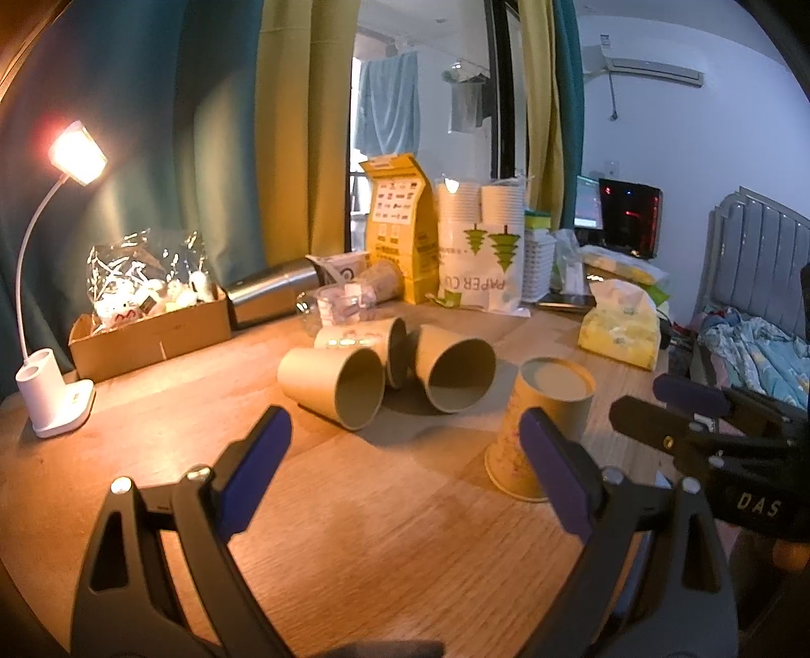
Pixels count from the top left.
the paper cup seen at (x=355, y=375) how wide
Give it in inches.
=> About 2.2 in across.
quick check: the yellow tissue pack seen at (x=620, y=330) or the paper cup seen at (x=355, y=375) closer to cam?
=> That's the paper cup.
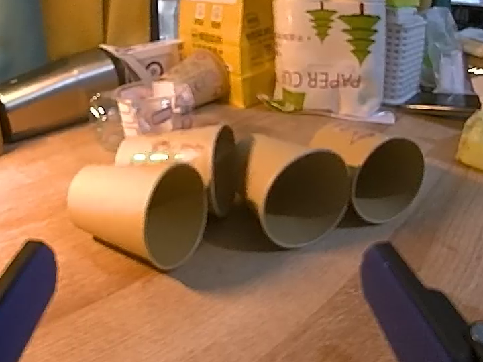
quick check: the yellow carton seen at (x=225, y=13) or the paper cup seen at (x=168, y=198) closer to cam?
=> That's the paper cup.
